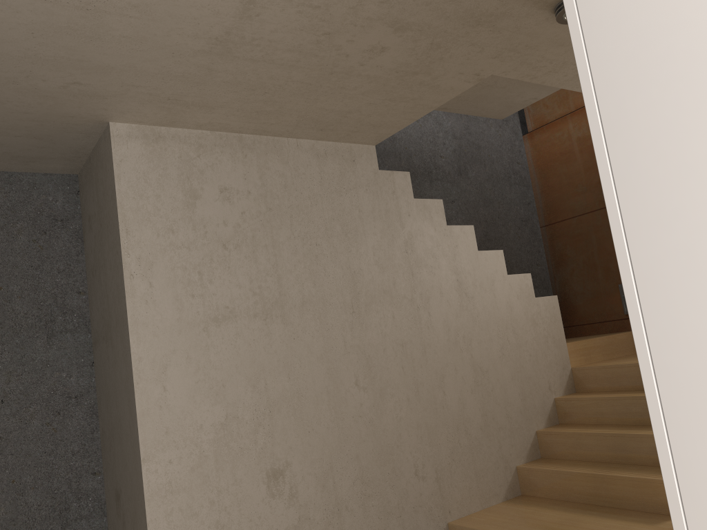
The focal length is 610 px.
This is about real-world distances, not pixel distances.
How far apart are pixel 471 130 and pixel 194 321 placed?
3.55 metres

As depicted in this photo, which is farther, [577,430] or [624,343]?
[624,343]

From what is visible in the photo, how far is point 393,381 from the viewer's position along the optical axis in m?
3.58

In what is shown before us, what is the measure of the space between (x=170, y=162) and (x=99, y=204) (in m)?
0.46

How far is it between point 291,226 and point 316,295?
0.41 meters

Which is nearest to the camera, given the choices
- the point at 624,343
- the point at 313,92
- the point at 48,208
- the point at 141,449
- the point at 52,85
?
the point at 52,85

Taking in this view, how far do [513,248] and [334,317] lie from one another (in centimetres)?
272

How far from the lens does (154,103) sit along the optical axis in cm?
283

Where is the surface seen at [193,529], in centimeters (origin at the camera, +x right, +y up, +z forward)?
(-73, -121, 279)

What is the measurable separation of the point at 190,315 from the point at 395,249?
54.1 inches

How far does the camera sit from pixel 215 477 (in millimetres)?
2895

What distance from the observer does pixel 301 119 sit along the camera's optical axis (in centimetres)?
327

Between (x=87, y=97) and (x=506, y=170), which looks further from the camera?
(x=506, y=170)

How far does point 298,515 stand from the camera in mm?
3090

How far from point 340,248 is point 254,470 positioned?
1.30 meters

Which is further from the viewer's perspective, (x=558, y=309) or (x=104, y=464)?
(x=558, y=309)

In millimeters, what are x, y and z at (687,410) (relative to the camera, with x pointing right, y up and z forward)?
(457, -199, 838)

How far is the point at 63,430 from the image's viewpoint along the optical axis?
3.29 meters

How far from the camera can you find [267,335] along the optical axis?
10.5 feet

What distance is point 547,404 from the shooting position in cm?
428

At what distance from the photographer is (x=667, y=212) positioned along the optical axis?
85 centimetres

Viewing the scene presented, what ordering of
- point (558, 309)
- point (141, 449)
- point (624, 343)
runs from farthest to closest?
point (624, 343) > point (558, 309) > point (141, 449)

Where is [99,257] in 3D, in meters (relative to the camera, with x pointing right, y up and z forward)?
(-1.35, 0.04, 3.24)
